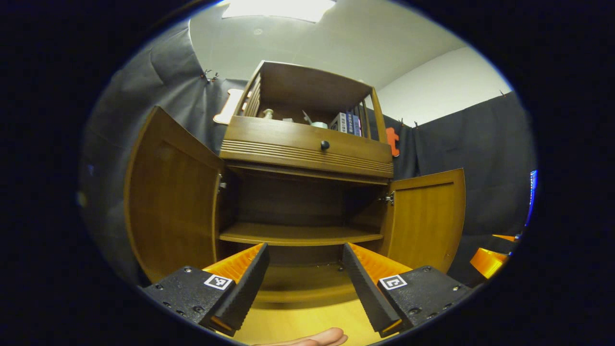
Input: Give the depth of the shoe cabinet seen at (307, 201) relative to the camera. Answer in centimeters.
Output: The depth is 64.4 centimeters.
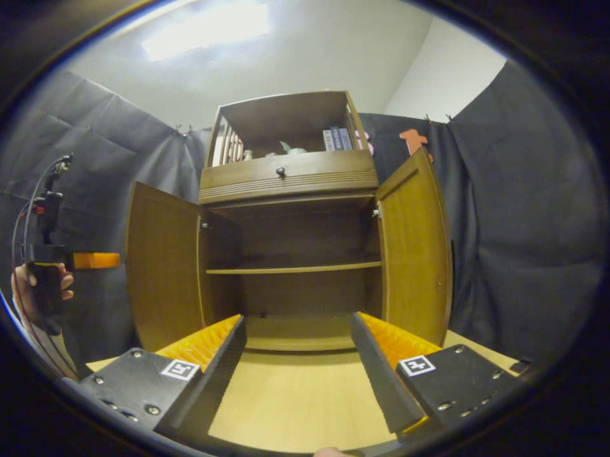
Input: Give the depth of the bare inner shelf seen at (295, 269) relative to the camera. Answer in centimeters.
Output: The depth is 60.7 centimeters.
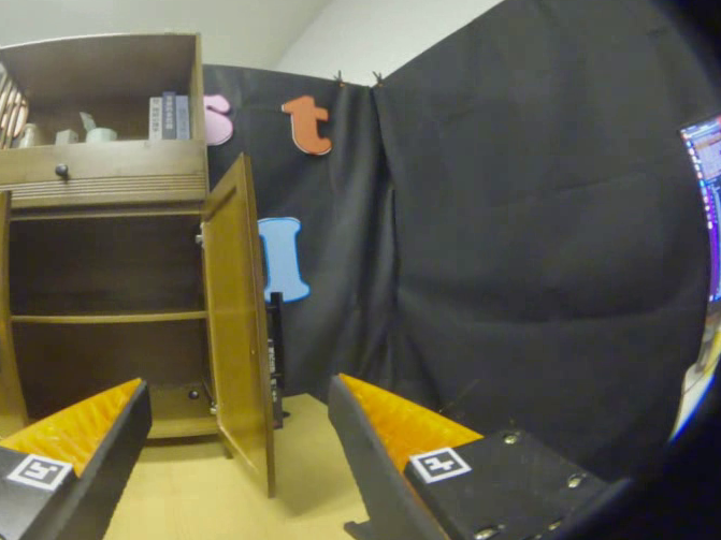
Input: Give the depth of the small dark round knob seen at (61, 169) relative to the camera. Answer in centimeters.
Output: The depth is 42.3 centimeters.
